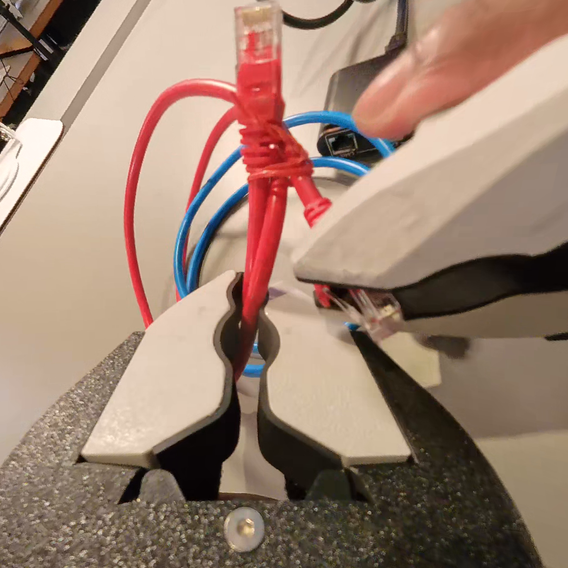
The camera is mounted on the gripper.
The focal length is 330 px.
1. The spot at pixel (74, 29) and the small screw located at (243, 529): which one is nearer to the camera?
The small screw located at (243, 529), I think.
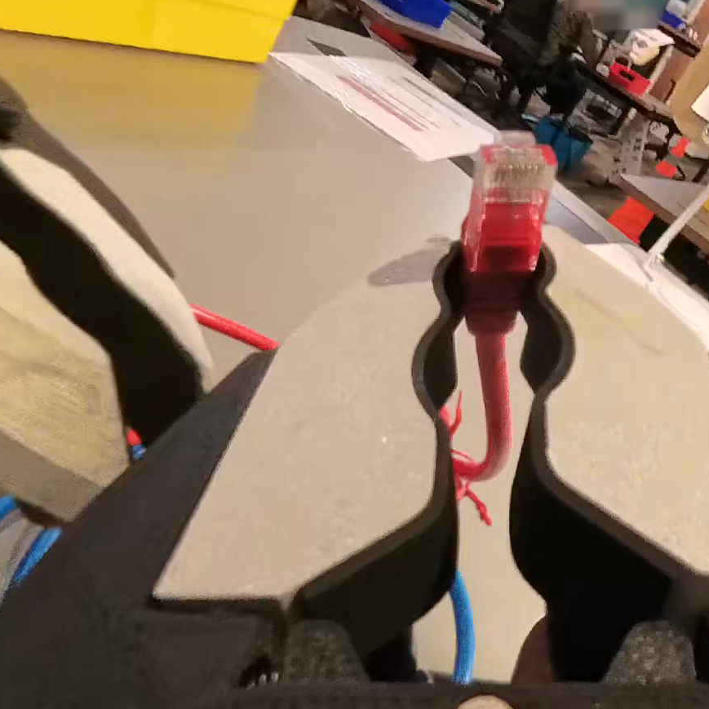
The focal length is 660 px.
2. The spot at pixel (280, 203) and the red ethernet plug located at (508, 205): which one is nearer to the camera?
The red ethernet plug located at (508, 205), I think.
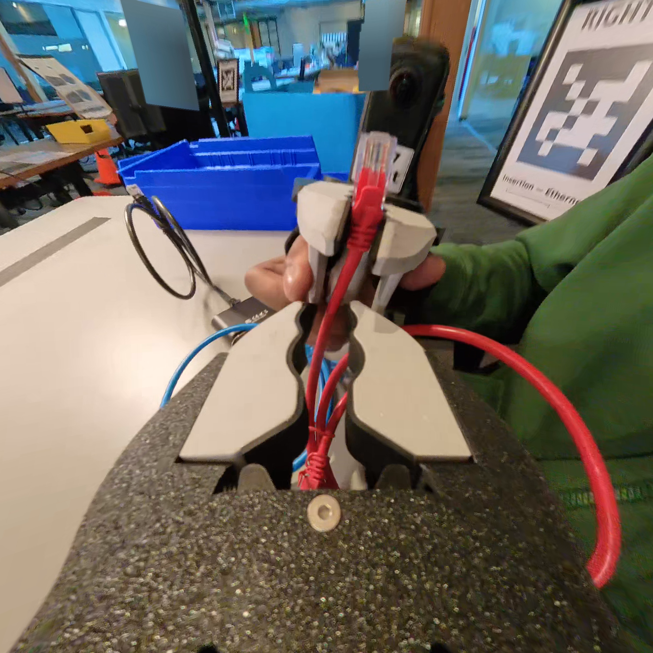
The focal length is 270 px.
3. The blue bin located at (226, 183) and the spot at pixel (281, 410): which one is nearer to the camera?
The spot at pixel (281, 410), I think.
